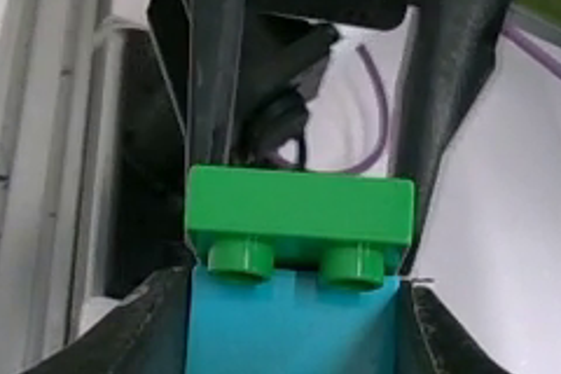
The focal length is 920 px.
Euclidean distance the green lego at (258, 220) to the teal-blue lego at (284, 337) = 2.0 cm
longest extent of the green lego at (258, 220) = 3.1 cm
